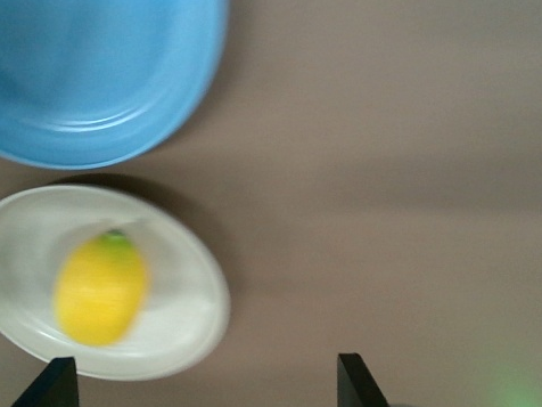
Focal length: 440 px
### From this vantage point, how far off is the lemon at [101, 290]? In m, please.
about 0.303 m

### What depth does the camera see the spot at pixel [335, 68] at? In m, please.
about 0.261 m

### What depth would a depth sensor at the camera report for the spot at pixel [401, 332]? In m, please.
about 0.375 m

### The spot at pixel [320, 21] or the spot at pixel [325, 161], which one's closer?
the spot at pixel [320, 21]

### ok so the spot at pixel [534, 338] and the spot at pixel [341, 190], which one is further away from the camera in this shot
the spot at pixel [534, 338]

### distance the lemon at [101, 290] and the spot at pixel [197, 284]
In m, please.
about 0.071 m

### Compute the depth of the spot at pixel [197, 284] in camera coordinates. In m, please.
about 0.335 m

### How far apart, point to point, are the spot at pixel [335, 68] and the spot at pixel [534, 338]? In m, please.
about 0.284 m

